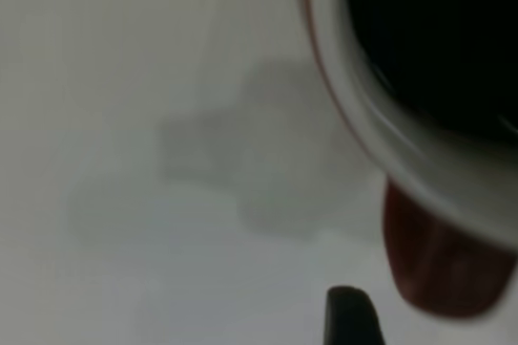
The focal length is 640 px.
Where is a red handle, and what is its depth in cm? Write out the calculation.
Pixel: (441, 264)
Edge pixels: (383, 234), (499, 298)
Size in the image = sqrt((499 - 383)^2 + (298 - 234)^2) = 132 px
Real size ≈ 4.5 cm
Distance = focal length * real size / size in the image = 640 * 4.5 / 132 = 21.8 cm
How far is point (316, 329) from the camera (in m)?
0.24
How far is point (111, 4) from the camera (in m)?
0.20
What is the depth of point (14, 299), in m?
0.26
